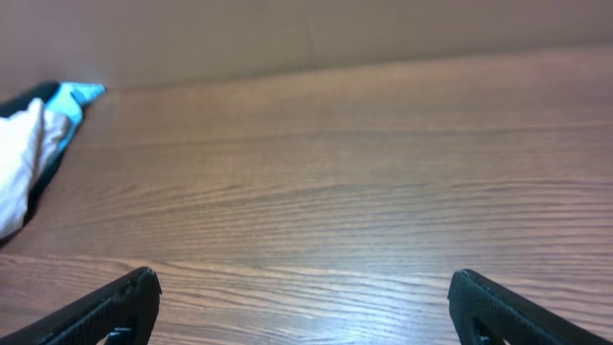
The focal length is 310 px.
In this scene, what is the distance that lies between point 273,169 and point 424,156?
0.717 ft

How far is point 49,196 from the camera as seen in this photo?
0.535 metres

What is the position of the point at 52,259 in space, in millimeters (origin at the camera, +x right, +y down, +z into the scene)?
(-374, 131, 457)

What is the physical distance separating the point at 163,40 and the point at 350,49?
1.138ft

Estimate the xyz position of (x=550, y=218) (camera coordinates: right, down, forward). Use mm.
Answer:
(282, 53, 351)

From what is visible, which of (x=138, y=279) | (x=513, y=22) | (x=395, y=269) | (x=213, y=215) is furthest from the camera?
(x=513, y=22)

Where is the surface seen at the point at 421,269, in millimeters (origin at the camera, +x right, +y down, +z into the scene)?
(133, 111, 348)

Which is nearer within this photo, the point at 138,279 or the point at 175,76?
the point at 138,279

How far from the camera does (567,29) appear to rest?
494 mm

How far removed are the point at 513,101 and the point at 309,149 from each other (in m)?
0.311

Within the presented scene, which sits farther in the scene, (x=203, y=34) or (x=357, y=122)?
(x=203, y=34)

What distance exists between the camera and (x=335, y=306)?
1.127 ft

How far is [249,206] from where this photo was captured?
0.442m

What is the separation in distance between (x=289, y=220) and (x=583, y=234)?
0.333 m

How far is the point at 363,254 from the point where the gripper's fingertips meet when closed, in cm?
29.2

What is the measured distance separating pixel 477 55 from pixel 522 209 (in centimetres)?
29.6

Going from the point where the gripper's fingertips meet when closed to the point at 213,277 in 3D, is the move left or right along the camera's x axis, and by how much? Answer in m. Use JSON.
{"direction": "left", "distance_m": 0.114}

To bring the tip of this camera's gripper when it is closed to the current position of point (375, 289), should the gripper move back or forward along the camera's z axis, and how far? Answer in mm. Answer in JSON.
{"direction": "forward", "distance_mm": 250}

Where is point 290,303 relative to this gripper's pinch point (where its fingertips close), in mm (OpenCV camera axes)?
(-15, 116, 259)

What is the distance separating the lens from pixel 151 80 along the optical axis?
66.1 centimetres

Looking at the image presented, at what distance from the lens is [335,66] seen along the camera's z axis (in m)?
0.585

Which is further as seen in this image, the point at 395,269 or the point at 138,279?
the point at 395,269

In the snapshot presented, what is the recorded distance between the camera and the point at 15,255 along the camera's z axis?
1.556ft

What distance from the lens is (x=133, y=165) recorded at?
1.768 feet

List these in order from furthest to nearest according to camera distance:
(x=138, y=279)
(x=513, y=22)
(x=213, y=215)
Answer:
(x=513, y=22) > (x=213, y=215) > (x=138, y=279)

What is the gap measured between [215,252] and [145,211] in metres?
0.149

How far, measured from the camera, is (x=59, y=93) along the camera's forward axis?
0.649m
